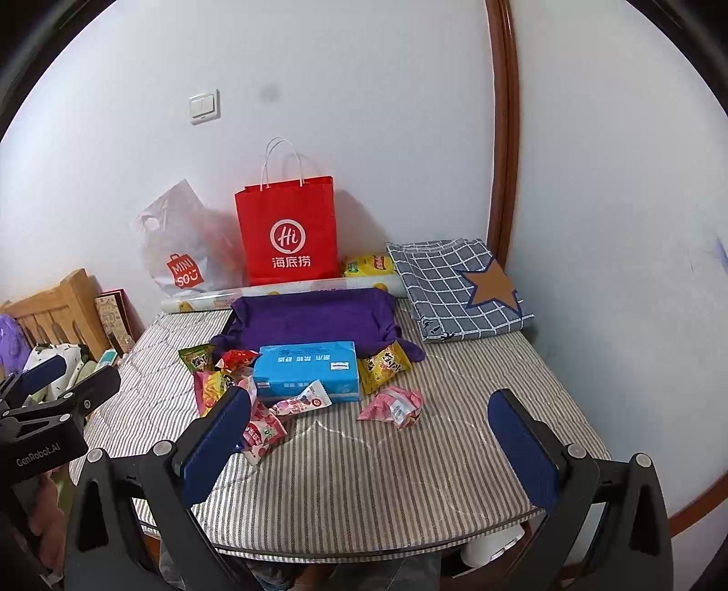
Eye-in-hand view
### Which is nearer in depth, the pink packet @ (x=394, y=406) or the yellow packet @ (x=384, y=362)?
The pink packet.

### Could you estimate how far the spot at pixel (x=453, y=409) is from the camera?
15.2in.

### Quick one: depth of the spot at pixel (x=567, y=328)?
20.5in.

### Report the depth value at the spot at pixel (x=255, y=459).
12.1in.

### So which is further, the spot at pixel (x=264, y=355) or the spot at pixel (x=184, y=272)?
The spot at pixel (x=184, y=272).

